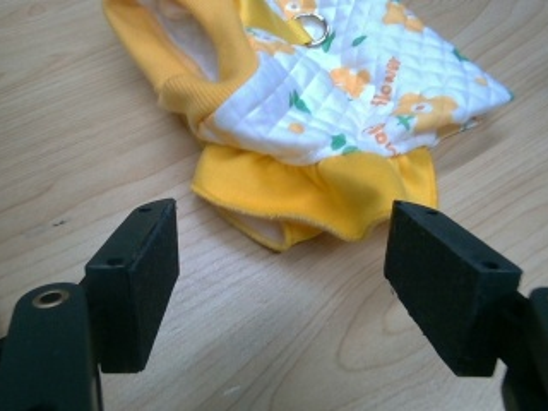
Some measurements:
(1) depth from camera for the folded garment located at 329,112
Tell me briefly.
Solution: About 16.8 centimetres.
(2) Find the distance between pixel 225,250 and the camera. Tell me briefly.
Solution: 14.9 centimetres.
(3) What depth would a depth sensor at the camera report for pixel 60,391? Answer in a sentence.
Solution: I'd estimate 4.4 centimetres.
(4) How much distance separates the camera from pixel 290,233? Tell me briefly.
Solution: Depth: 14.3 centimetres.
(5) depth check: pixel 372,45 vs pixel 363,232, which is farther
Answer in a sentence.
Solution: Pixel 372,45 is further.
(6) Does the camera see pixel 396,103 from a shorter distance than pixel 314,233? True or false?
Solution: false
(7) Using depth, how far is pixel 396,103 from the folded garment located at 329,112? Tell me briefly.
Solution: Around 3.3 centimetres.
